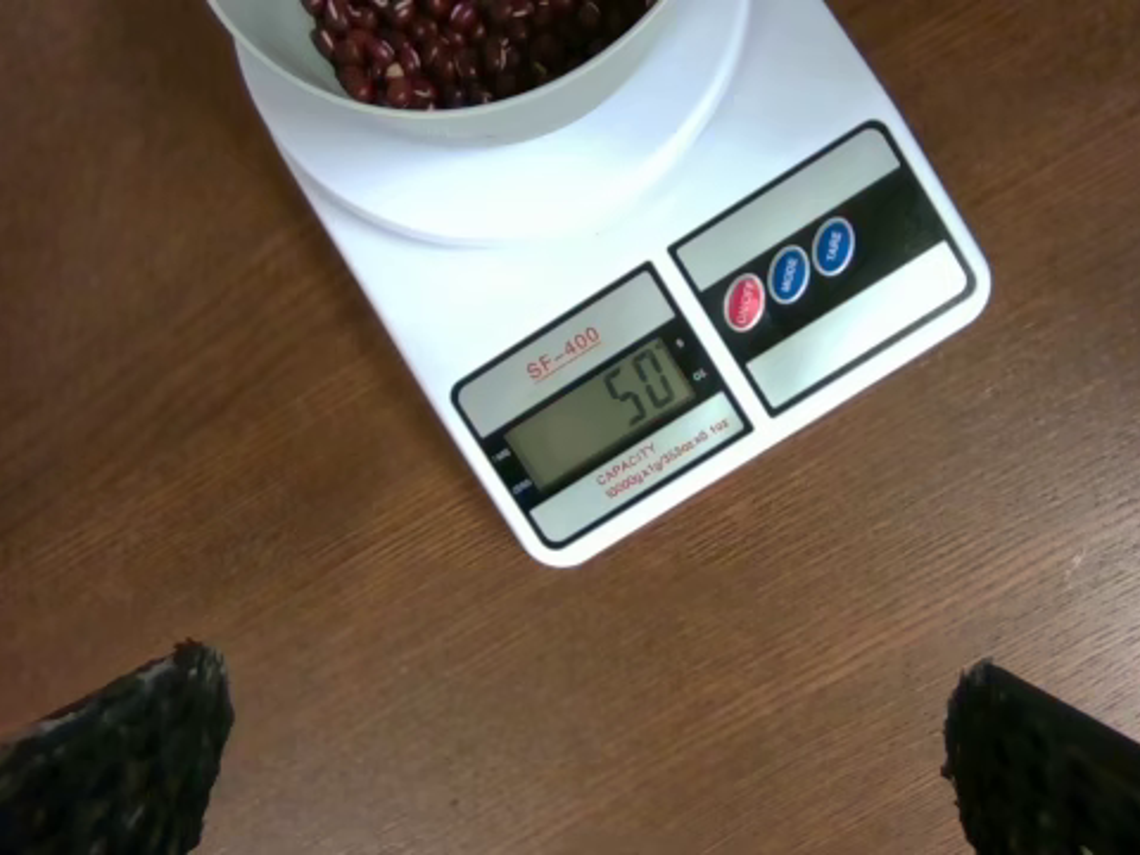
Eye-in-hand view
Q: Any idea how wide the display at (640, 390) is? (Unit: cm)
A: 2.0 centimetres
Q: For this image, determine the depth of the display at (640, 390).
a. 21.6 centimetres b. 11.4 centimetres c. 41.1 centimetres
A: a. 21.6 centimetres
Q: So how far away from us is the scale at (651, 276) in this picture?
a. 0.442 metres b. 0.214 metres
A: b. 0.214 metres
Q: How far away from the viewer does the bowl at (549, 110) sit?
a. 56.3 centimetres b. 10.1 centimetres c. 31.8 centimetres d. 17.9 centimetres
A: d. 17.9 centimetres
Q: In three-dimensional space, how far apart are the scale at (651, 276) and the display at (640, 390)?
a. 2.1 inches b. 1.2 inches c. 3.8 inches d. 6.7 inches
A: b. 1.2 inches
